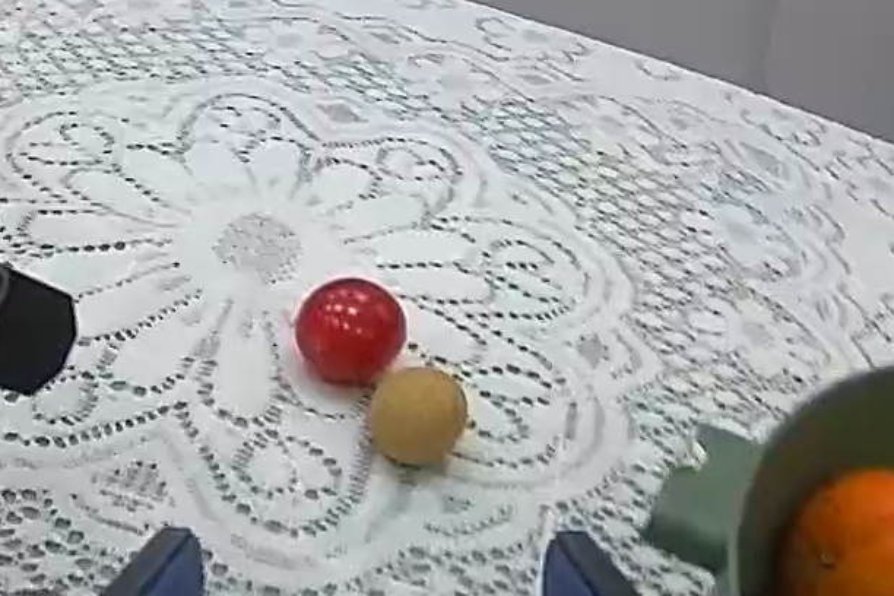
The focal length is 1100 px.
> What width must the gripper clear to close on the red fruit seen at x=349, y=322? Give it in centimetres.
My estimate is 3.1 centimetres.
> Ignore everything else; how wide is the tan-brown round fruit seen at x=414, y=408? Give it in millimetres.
I'd say 26 millimetres.
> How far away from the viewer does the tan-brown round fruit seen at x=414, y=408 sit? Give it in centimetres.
Approximately 28.3 centimetres.
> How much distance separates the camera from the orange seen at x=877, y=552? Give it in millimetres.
That's 203 millimetres.
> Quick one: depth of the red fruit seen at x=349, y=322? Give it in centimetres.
30.3 centimetres or so.
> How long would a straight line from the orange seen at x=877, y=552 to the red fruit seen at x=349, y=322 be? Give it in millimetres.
approx 155 millimetres
